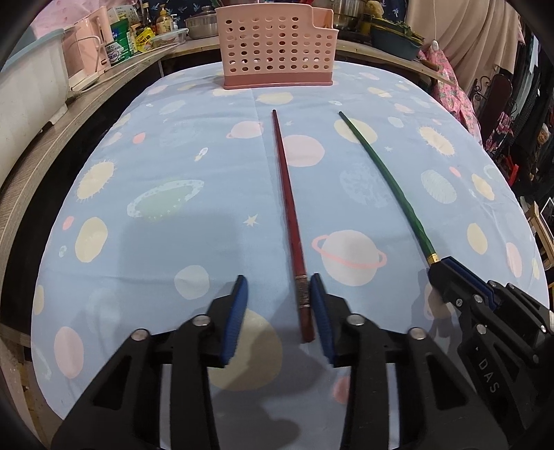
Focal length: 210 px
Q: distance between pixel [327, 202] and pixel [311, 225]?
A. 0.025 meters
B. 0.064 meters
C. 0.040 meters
A
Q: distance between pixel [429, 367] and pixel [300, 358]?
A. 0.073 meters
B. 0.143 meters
A
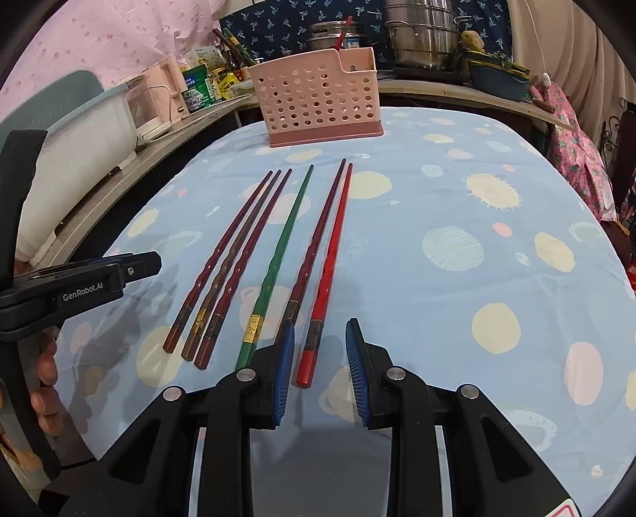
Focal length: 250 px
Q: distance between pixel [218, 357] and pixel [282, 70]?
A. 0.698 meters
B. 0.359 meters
B
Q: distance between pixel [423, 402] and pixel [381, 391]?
0.015 meters.
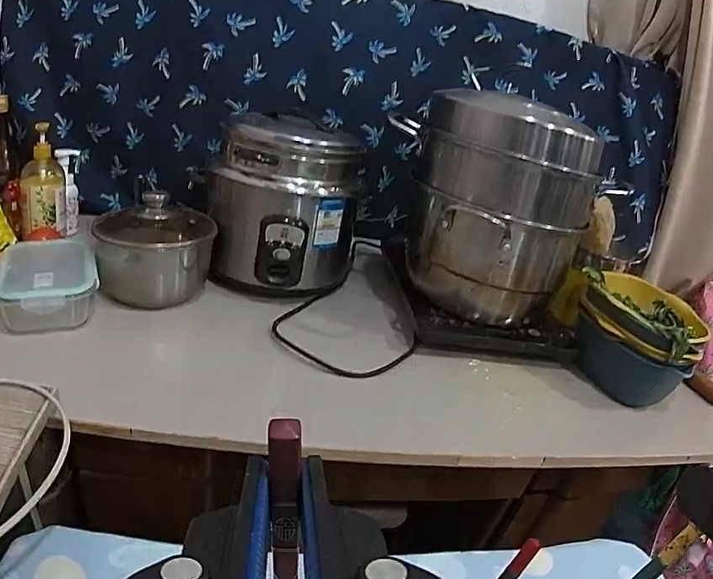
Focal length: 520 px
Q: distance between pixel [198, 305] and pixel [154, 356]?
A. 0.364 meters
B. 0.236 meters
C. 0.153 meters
C
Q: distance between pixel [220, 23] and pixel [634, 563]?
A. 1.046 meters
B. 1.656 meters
A
